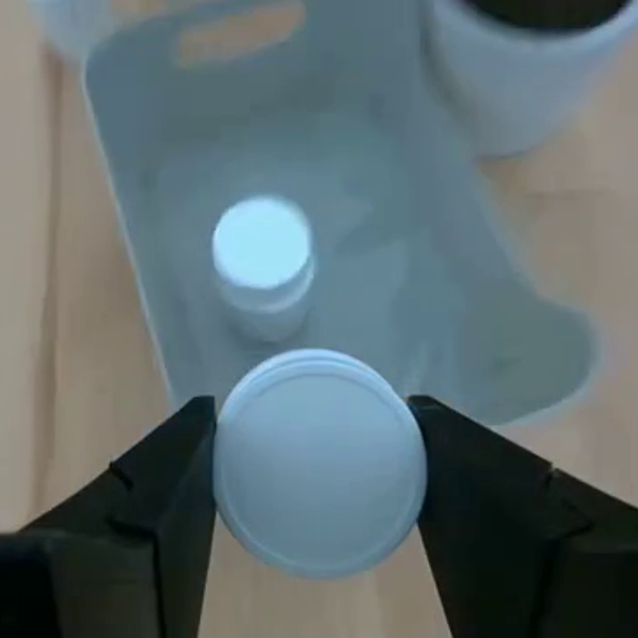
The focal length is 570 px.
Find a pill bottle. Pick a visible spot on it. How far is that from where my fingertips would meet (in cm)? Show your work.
Where the fingertips would meet: pixel (308, 419), depth ≈ 10.9 cm
Pill bottle: pixel (319, 463), depth ≈ 9.2 cm
Forward = object depth - fingertip depth = 9.2 - 10.9 = -1.7 cm
Right of the fingertips ≈ 0.0 cm
Down from the fingertips ≈ 0.4 cm
Straight-line distance = √(forward² + right² + down²) = √((-1.7)² + 0.0² + 0.4²) = 1.7 cm
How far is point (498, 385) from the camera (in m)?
0.254
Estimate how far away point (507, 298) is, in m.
0.265
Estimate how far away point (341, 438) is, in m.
0.092
